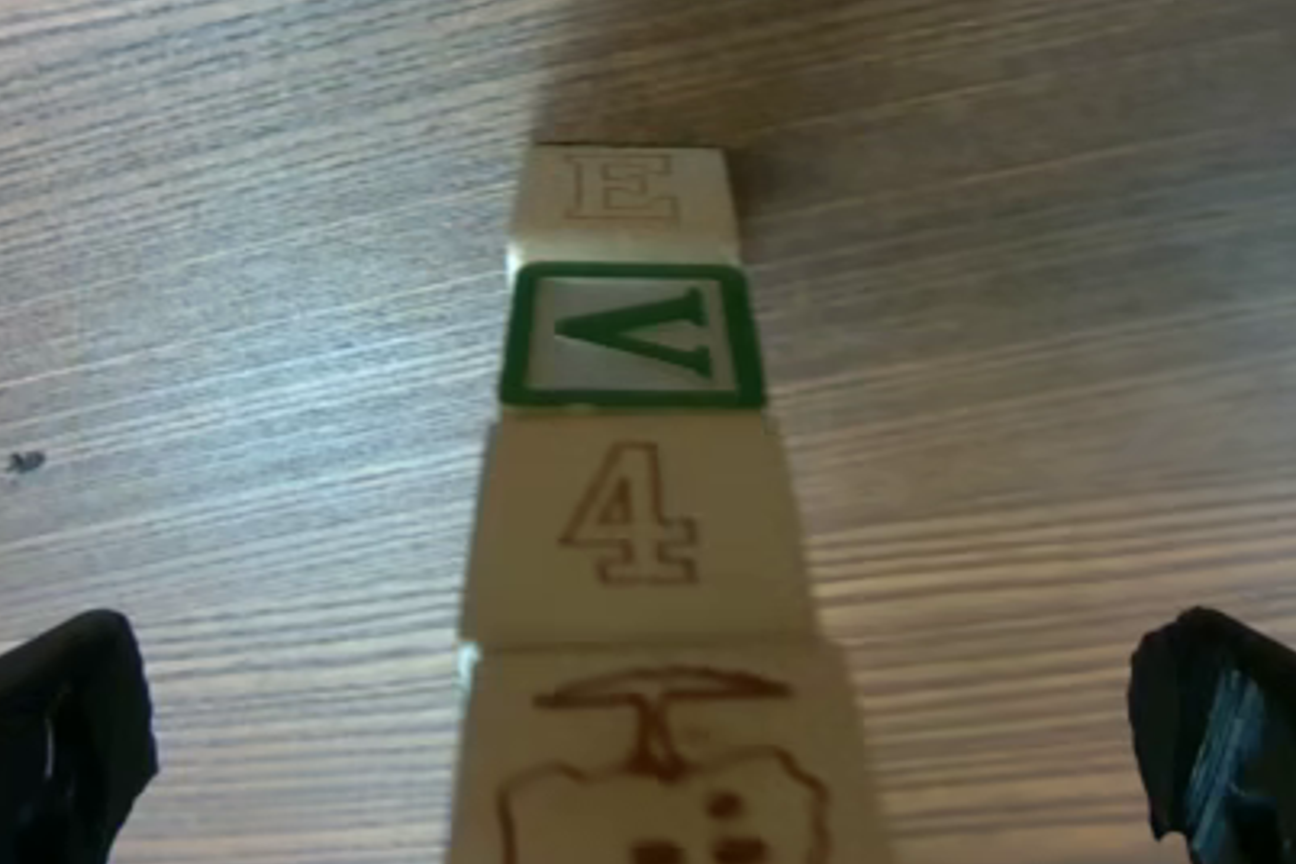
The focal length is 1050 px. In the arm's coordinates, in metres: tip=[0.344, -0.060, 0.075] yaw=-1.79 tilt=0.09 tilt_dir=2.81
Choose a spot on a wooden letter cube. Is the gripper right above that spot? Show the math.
Wooden letter cube: pixel (639, 530)
Spot straight below the gripper: (662, 229)
Gap right in the image ~ -0.001 m
Gap up in the image ~ 0.010 m, after correcting for the viewing angle (in raw pixels, the point is below the landing spot)
Image right, in the arm's axes = (cos(yaw), sin(yaw)) = (cos(-1.79), sin(-1.79)) = (-0.217, -0.976)
Image up, in the arm's axes = (-sin(yaw), cos(yaw)) = (0.976, -0.217)
Move = gap right * image right + gap up * image up = -0.001 * (-0.217, -0.976) + 0.010 * (0.976, -0.217) = (0.010, -0.001) m
Target = tip + move = (0.344, -0.060) + (0.010, -0.001) = (0.354, -0.061) m
Distance to move = sqrt(0.010**2 + (-0.001)**2) = 0.010 m
Lined up (within 0.02 m)? 0.010 < 0.02, so yes
